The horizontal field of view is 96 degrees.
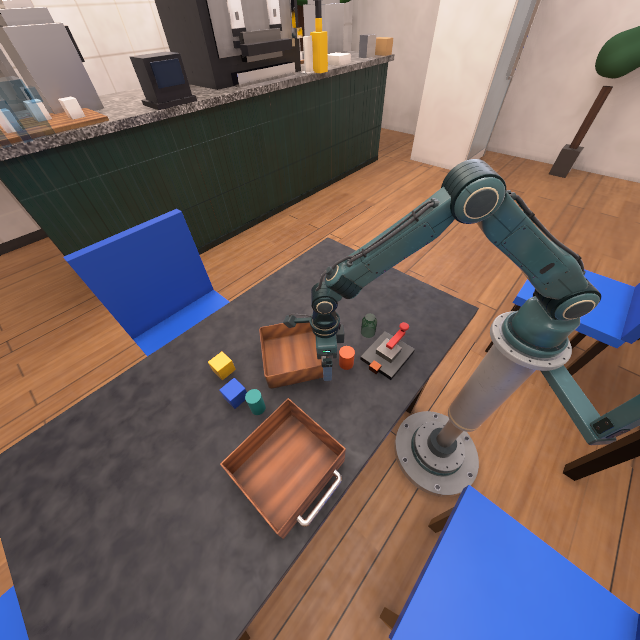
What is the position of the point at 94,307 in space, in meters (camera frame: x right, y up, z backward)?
(-1.688, 0.094, -2.153)

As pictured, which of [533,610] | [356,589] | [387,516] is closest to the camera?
[533,610]

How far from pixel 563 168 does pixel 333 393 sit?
4.21 meters

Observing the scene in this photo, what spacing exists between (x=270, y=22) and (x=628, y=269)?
10.992ft

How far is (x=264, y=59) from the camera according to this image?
7.542ft

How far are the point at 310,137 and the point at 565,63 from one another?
2.89m

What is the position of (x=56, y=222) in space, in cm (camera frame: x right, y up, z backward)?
(-159.2, 58.9, -173.8)

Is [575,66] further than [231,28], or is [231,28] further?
[575,66]

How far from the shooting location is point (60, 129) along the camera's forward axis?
154.8 centimetres

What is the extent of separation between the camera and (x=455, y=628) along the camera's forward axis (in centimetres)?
69.3

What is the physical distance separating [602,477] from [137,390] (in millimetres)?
1952

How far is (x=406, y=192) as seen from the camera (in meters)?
3.23

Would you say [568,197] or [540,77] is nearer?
[568,197]

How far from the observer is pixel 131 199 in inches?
77.63

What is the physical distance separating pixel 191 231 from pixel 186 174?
1.436 feet

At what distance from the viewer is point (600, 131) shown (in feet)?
10.47

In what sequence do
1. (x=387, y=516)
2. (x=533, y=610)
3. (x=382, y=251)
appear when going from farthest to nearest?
(x=387, y=516), (x=533, y=610), (x=382, y=251)

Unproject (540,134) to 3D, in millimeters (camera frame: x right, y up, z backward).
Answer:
(2707, 2278, -3532)

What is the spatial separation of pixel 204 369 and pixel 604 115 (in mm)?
4718

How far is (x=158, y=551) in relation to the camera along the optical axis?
1.921 ft

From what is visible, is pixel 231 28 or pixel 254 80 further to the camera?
pixel 254 80

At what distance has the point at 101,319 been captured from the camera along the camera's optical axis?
206.9 cm

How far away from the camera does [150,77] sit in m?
1.70
